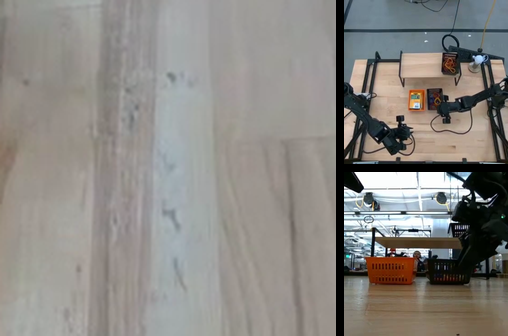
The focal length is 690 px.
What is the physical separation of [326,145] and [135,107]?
0.249 feet

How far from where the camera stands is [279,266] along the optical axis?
0.856 feet

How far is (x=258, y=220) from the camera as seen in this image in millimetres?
271

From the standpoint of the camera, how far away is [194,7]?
32.8 cm

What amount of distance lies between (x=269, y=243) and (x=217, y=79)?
0.254 feet

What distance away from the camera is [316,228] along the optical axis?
0.882ft

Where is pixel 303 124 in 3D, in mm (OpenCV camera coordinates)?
(50, -16, 293)

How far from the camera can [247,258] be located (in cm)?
26.3

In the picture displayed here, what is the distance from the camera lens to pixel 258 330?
24.8 cm

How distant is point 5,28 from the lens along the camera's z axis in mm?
328

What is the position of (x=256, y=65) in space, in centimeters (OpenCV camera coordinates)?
(3.4, -4.2, 31.0)

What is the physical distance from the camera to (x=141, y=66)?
12.28 inches

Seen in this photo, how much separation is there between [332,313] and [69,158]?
4.57 inches

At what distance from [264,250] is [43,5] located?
0.521 feet

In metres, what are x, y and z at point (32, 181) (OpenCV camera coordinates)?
(-0.055, 0.005, 0.282)

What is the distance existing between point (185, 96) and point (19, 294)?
0.356 ft

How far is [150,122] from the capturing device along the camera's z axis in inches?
11.68
